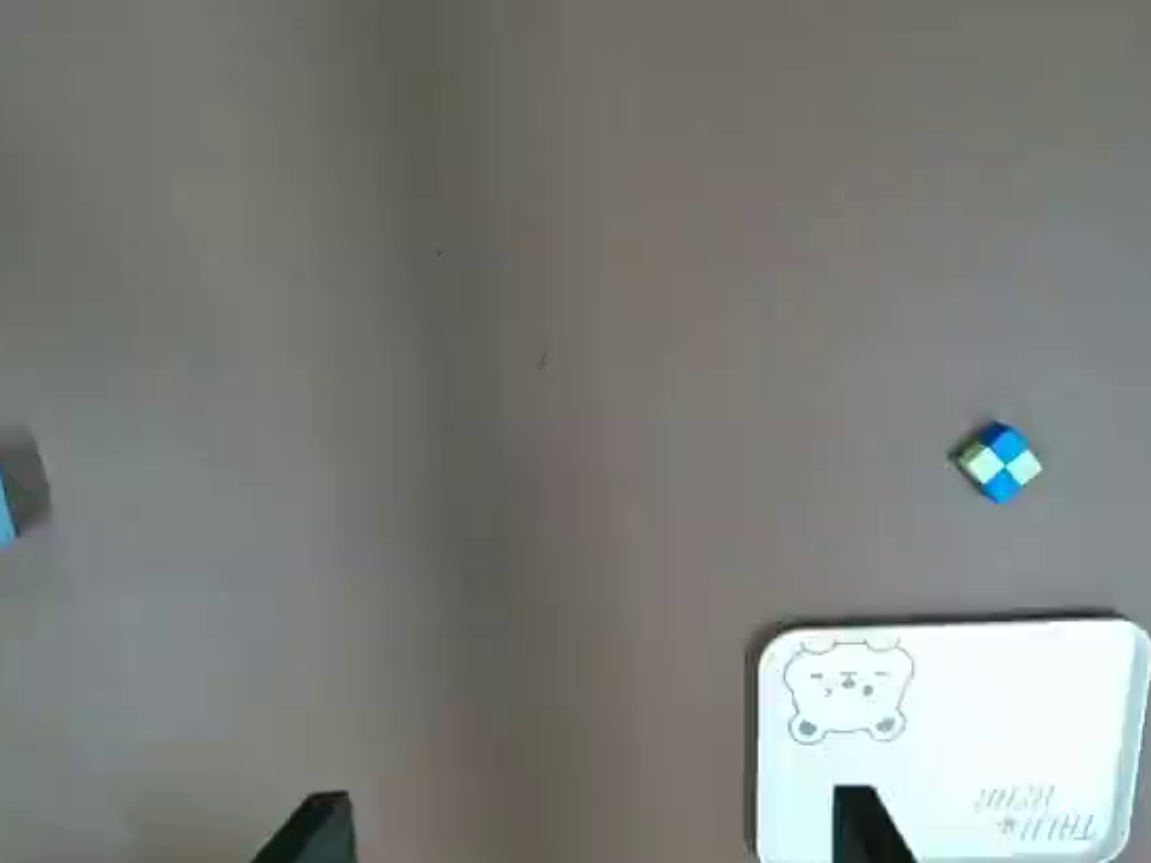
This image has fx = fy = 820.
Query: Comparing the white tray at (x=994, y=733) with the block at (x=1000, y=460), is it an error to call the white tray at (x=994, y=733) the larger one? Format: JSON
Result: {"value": "no"}
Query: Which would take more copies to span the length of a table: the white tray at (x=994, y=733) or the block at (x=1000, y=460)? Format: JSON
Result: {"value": "the block"}
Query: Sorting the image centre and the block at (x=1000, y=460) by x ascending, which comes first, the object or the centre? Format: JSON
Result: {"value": "the centre"}
